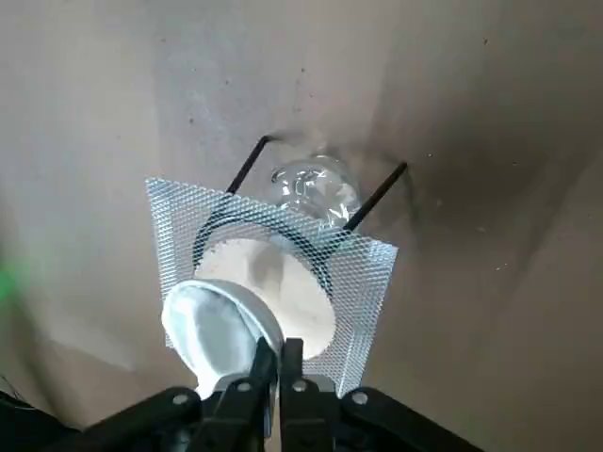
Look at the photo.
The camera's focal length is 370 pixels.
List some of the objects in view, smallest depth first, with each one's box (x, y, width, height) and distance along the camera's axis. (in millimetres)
metal wire mesh: [147, 179, 251, 217]; 162 mm
black metal tripod stand: [192, 135, 216, 162]; 175 mm
clear glass flask: [267, 154, 95, 73]; 276 mm

